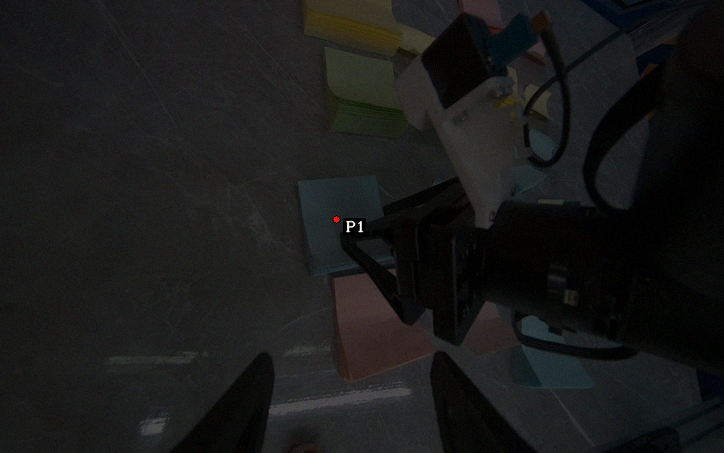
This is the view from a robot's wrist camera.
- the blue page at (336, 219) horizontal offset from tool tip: 16 mm left.
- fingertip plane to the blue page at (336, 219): 143 mm.
